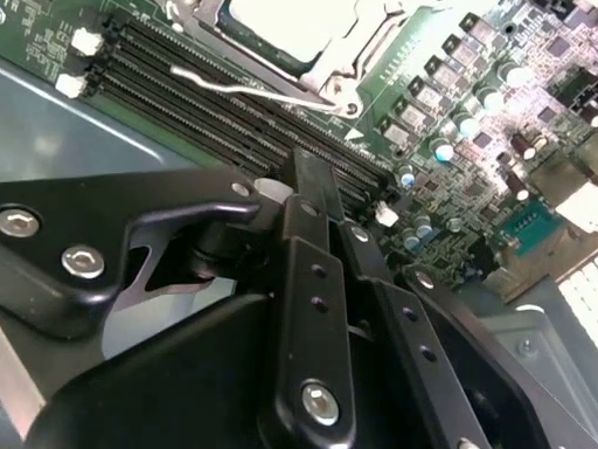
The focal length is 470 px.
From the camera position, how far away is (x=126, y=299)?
0.091 m

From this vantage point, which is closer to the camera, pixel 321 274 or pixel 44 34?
pixel 321 274

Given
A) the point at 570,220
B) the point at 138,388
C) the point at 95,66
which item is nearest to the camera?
the point at 138,388

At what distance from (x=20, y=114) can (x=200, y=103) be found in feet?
0.244

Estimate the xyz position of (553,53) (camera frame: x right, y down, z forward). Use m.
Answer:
(0.102, -0.069, 0.189)

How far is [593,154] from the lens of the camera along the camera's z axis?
204mm

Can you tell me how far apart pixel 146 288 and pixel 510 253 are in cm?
20.0

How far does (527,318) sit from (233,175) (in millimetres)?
157

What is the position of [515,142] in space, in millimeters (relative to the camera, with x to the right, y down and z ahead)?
(95, -37, 209)

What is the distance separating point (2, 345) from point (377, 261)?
0.081 m

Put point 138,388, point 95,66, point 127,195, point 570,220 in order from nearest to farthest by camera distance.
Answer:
1. point 138,388
2. point 127,195
3. point 95,66
4. point 570,220

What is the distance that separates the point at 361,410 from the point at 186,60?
16.0cm

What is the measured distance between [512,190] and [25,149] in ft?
0.721

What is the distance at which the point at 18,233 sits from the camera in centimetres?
6.8

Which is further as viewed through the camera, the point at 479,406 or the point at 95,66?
the point at 95,66

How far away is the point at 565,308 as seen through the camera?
0.206m

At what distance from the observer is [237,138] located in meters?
0.209

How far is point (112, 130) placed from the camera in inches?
7.89

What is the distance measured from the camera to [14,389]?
6.5 cm

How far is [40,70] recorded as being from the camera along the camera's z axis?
192 millimetres

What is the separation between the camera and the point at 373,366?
0.282ft

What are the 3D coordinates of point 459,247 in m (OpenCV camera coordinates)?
(0.084, 0.012, 0.249)

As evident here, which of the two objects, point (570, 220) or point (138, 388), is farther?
point (570, 220)
